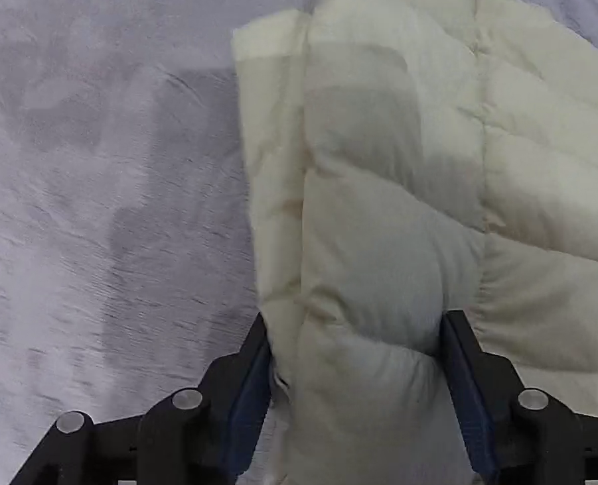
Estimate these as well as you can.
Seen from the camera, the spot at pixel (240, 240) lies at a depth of 14.0 cm.
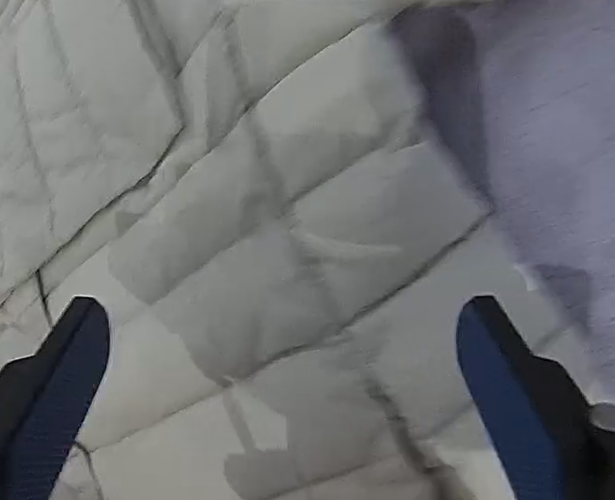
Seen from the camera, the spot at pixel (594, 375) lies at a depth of 14.1 cm.
